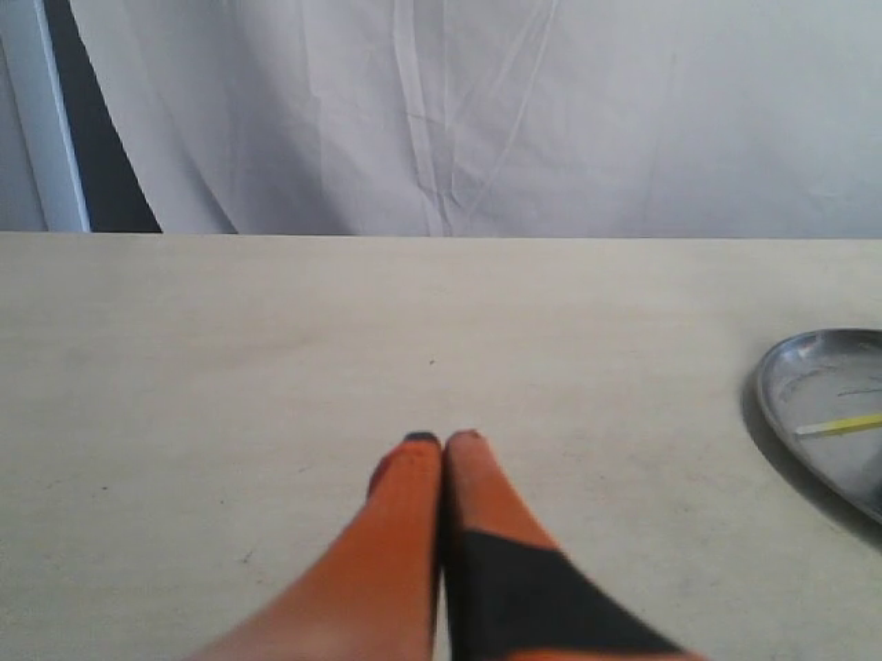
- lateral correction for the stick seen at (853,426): right
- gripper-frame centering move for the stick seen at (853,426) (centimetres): right 26.9, down 16.3
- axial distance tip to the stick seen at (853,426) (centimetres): 29.1
